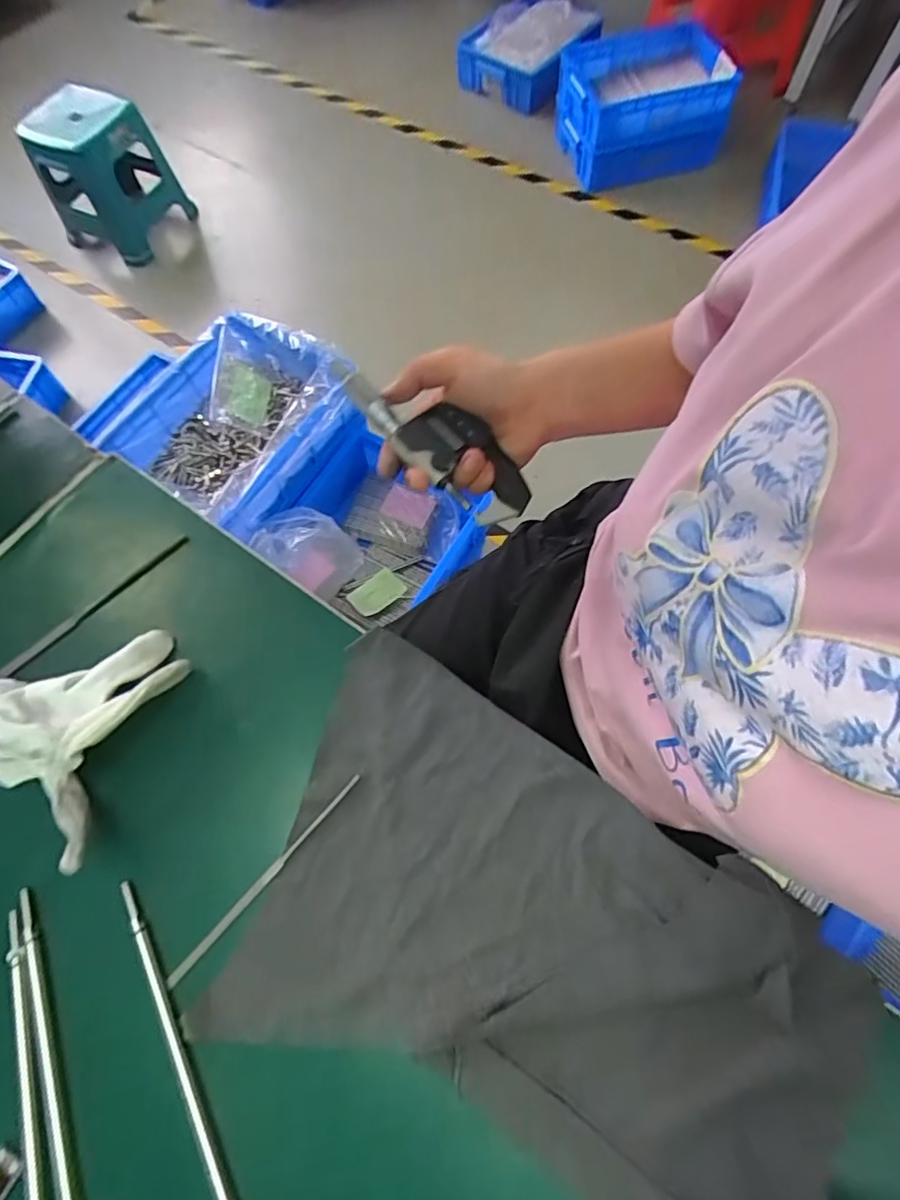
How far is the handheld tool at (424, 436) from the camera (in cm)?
37.1
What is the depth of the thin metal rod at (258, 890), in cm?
31.1
